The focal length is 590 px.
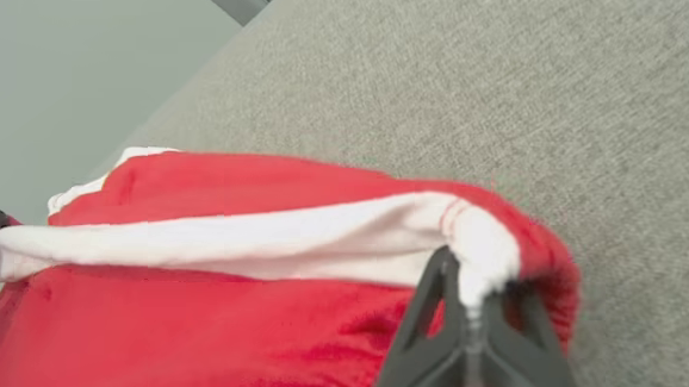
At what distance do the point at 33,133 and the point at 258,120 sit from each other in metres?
0.59

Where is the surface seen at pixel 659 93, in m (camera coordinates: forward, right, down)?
(0.117, 0.067, -0.022)

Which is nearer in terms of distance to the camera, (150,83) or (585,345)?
(585,345)

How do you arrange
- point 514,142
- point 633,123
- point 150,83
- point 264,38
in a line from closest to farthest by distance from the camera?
point 633,123, point 514,142, point 264,38, point 150,83

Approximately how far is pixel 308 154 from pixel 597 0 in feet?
0.33

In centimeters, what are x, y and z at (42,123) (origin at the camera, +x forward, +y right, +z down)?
(72.8, -33.5, -7.8)

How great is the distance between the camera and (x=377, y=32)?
0.21 meters

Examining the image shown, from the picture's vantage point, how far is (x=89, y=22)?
66.0 cm

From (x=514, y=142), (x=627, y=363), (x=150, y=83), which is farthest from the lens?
(x=150, y=83)

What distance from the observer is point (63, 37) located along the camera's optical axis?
0.67 meters

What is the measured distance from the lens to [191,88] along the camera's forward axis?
352mm

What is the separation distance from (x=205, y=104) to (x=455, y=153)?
0.606 ft

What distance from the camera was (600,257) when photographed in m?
0.11

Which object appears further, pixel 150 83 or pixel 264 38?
pixel 150 83

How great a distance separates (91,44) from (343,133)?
565mm

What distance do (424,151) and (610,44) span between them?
5.5cm

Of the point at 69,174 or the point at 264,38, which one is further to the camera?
the point at 69,174

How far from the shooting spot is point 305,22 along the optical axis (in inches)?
10.66

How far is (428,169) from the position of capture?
0.15 metres

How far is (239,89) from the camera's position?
0.28 metres

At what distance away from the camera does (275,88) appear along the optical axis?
9.82 inches

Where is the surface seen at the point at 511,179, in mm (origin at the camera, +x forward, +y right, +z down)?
(133, 39, -3)

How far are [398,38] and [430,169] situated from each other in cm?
6.7
